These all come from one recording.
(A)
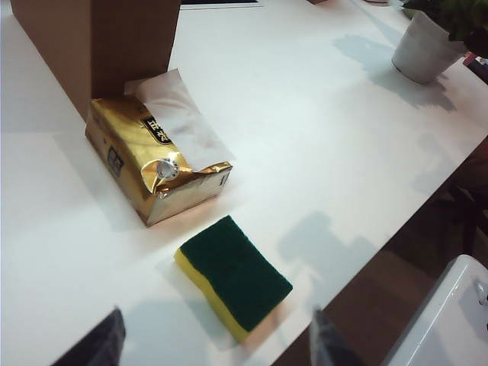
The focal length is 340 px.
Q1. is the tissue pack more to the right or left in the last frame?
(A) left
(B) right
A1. A

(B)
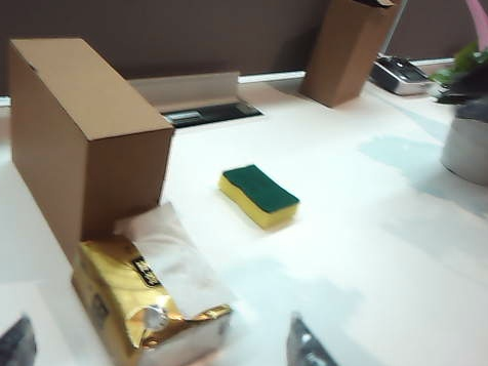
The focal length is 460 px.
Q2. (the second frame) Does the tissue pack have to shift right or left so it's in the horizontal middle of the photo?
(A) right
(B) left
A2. A

